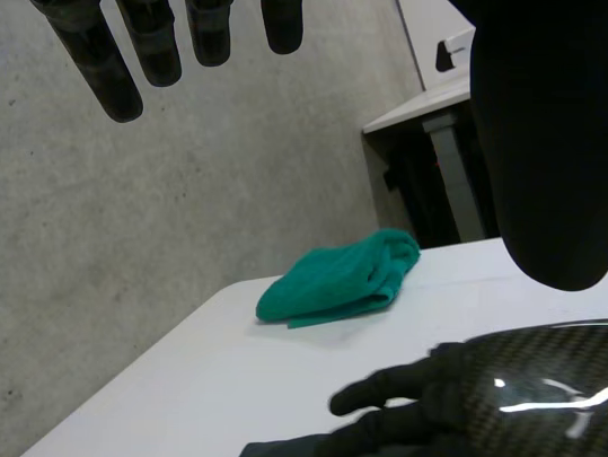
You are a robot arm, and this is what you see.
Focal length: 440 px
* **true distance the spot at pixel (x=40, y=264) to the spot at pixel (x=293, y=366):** 40.3 cm
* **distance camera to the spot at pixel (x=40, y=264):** 63.5 cm
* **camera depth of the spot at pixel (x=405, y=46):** 244.9 cm
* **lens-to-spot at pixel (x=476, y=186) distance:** 162.9 cm
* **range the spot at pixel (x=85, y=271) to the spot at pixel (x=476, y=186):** 137.3 cm
